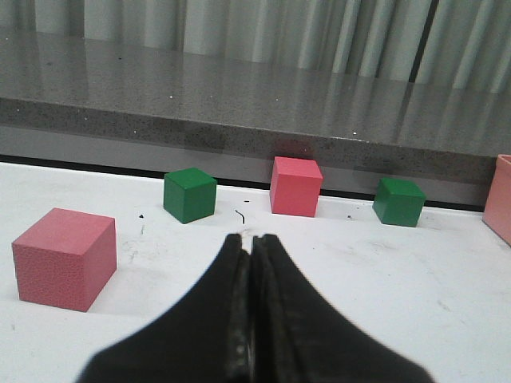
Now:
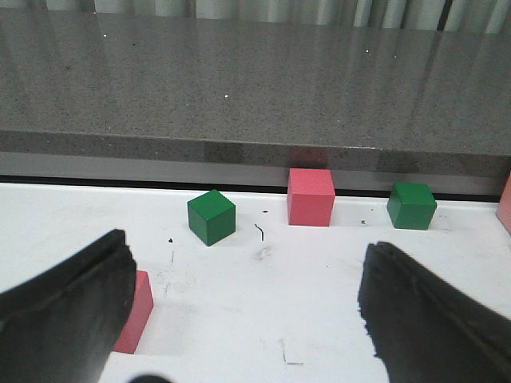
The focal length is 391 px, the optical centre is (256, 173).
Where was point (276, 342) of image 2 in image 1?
hidden
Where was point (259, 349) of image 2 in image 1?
hidden
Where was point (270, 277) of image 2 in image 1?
hidden
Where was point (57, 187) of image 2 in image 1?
[19, 165]
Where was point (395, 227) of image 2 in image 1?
[382, 222]
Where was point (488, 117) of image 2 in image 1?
[466, 133]
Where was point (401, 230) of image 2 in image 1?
[388, 225]
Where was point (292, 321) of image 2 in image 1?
hidden
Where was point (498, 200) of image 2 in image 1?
[483, 209]
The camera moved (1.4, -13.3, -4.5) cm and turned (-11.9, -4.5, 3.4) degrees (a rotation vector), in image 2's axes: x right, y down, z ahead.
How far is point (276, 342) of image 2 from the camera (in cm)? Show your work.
Match in image 1: hidden, so can't triangulate
Estimated depth ≈ 42.0 cm
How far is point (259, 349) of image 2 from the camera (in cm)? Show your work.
Match in image 1: hidden, so can't triangulate
Estimated depth ≈ 41.4 cm
